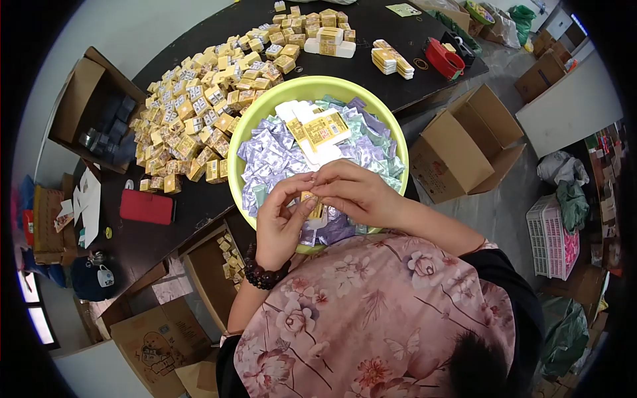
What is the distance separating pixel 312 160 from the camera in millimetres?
367

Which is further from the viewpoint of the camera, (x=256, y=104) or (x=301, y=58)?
(x=301, y=58)

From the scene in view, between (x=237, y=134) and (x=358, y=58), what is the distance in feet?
1.475

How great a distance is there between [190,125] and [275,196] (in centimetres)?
39.5

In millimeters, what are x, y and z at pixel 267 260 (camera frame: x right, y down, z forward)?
(-76, 78, 263)

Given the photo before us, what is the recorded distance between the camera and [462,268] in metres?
0.198

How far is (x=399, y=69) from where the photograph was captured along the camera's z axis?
469 mm

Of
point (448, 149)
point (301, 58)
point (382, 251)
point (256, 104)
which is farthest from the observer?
point (448, 149)

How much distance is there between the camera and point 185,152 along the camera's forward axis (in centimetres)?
42.3

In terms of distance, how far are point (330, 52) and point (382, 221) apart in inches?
21.81

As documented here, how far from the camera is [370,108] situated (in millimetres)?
387

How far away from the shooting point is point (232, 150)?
36.3cm

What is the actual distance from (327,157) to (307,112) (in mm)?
103

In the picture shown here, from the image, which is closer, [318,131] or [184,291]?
[318,131]

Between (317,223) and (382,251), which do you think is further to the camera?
(317,223)

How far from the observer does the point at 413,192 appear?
56.0cm

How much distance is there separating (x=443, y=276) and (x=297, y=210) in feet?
0.669

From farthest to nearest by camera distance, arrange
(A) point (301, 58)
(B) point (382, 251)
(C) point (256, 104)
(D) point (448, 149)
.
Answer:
(D) point (448, 149) → (A) point (301, 58) → (C) point (256, 104) → (B) point (382, 251)

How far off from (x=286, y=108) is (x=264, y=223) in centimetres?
25.5

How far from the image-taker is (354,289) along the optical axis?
0.727 ft

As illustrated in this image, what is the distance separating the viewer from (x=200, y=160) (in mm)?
449

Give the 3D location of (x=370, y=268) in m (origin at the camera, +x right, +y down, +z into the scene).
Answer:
(0.058, 0.079, 0.234)

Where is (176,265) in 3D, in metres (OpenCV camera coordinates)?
(-1.021, 0.430, 1.088)
